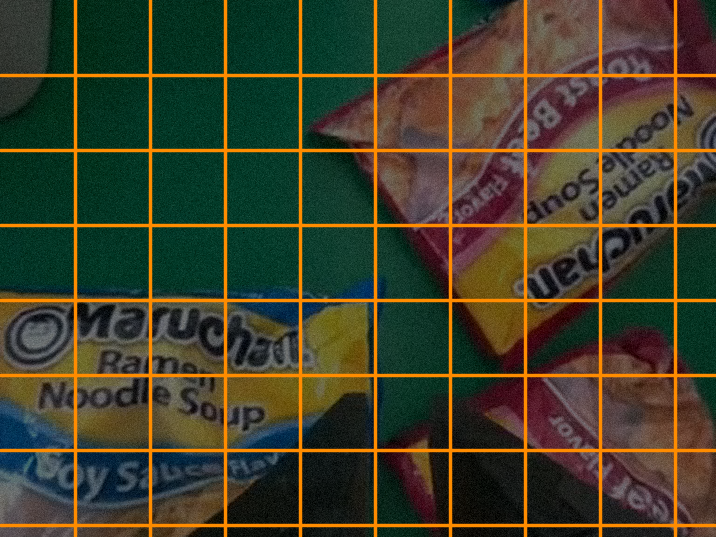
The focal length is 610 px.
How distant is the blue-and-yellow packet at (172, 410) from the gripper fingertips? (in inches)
Something like 3.4 in.
